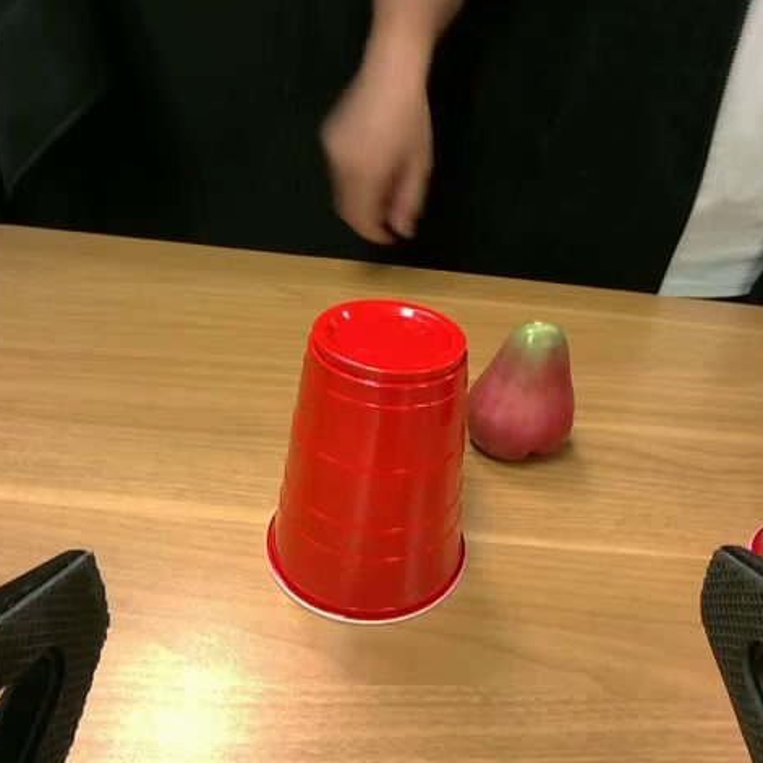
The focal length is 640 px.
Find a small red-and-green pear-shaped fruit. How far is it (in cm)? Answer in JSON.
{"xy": [522, 392], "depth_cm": 34.2}
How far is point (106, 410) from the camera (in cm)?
36.9
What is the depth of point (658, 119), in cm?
58.1
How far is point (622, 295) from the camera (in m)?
0.608
